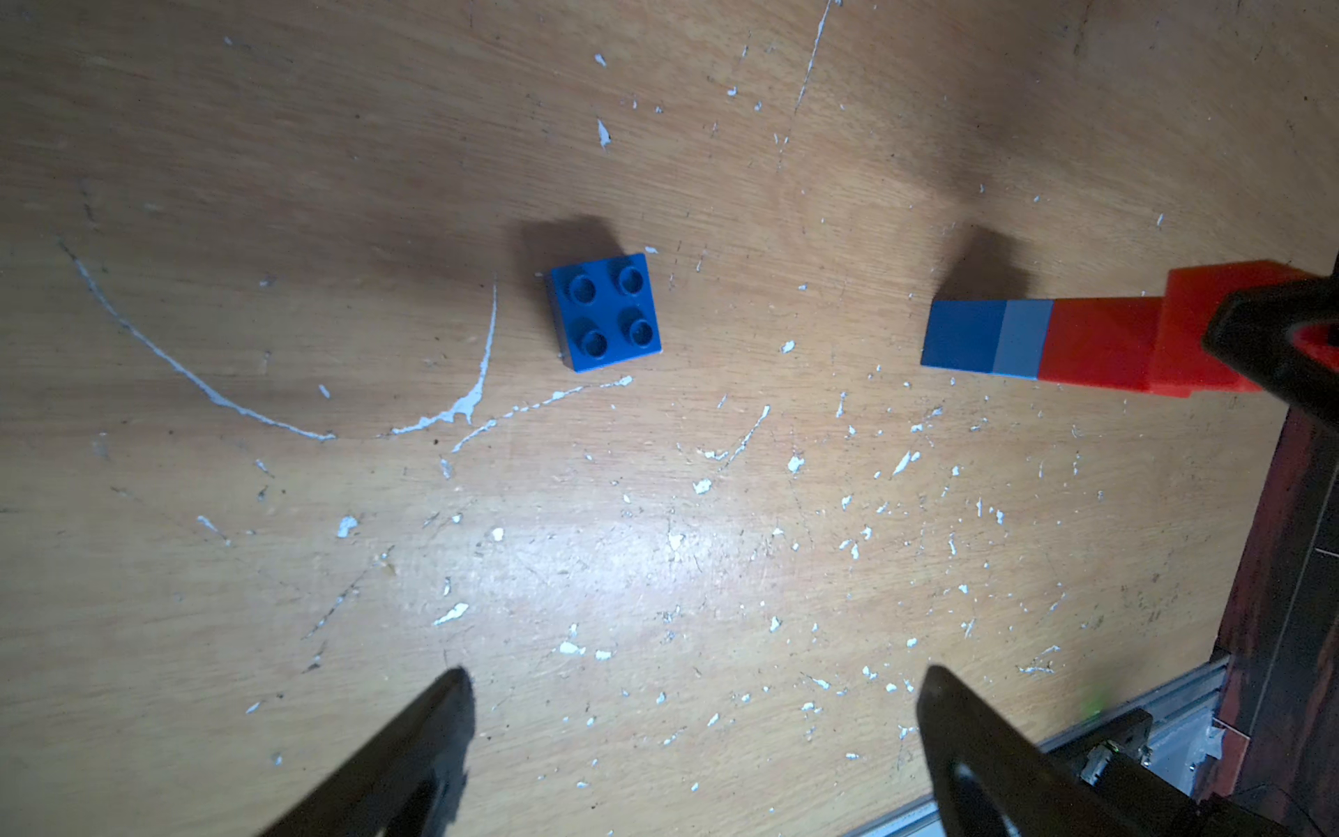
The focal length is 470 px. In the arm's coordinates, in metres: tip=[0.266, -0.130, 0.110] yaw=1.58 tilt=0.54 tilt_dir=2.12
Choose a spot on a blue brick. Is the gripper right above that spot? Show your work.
Blue brick: pixel (602, 300)
Going straight down, the gripper lands at: (565, 510)
Offset right in the image: about 0.011 m
Offset up in the image: about 0.075 m
Image right, in the arm's axes = (cos(yaw), sin(yaw)) = (cos(1.58), sin(1.58)) = (-0.009, 1.000)
Image up, in the arm's axes = (-sin(yaw), cos(yaw)) = (-1.000, -0.009)
Move = offset right * image right + offset up * image up = 0.011 * (-0.009, 1.000) + 0.075 * (-1.000, -0.009) = (-0.075, 0.010) m
New position = tip + move = (0.266, -0.130) + (-0.075, 0.010) = (0.191, -0.120) m
Length of the move = sqrt((-0.075)^2 + 0.010^2) = 0.076 m
Lined up (within 0.02 m)? 0.076 >= 0.02, so no
